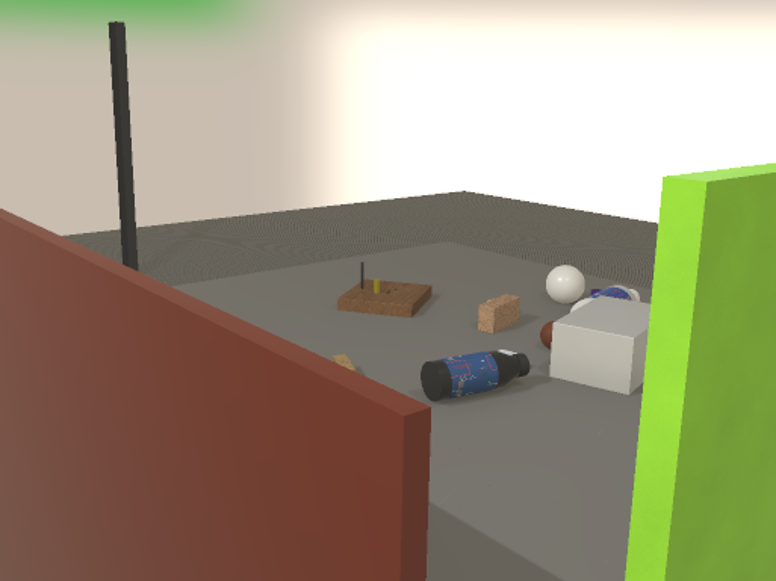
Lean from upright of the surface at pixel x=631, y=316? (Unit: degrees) 90
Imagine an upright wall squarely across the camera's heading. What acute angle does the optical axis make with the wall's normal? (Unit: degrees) 15
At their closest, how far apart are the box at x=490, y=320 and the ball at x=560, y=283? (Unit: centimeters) 12.0
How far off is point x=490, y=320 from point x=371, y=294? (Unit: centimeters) 23.3
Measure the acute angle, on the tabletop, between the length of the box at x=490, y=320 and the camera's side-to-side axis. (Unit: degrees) 54
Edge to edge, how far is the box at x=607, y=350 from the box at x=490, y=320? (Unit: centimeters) 14.4
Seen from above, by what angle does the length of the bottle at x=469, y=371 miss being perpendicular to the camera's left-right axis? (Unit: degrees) 62
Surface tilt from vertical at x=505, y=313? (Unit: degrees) 1
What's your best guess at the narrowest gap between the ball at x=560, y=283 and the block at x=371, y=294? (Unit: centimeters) 19.9
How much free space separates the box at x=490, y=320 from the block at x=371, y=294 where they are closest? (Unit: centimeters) 11.9
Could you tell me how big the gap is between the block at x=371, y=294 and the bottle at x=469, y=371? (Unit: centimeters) 29.1
